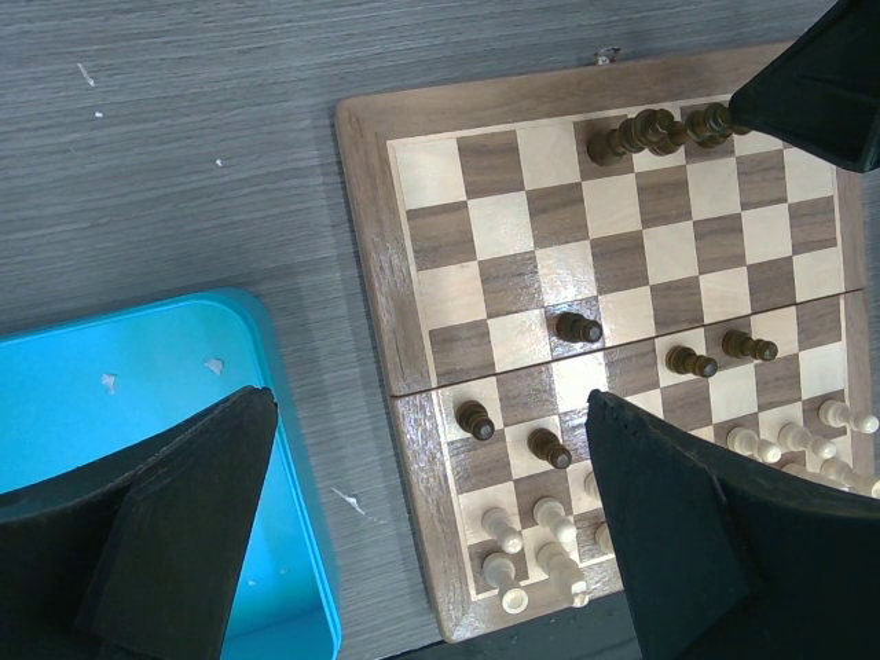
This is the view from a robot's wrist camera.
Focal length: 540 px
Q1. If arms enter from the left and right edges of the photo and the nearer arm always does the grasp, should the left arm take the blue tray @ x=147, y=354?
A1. yes

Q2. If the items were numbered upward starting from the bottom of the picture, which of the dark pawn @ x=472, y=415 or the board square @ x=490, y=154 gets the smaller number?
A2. the dark pawn

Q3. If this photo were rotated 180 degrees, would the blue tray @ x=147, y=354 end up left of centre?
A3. no

